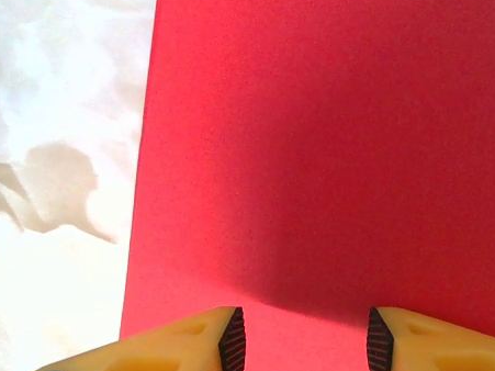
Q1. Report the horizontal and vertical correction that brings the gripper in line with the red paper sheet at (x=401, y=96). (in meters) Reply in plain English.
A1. Lining the jaws up with the red paper sheet requires a translation of 0.017 metres to the right and 0.049 metres up.

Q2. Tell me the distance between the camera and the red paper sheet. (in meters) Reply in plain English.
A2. The red paper sheet appears at a camera distance of 0.079 metres.

